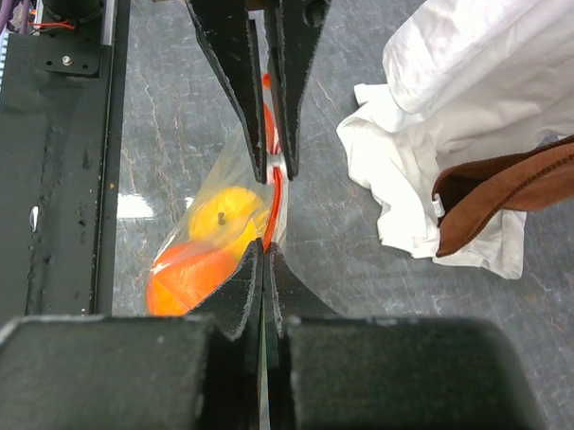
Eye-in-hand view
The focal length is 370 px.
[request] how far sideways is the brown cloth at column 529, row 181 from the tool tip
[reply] For the fingers to line up with the brown cloth at column 529, row 181, the hand should shift 22.4 cm right.
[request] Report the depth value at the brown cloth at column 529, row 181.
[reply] The distance from the camera to the brown cloth at column 529, row 181 is 31.2 cm.
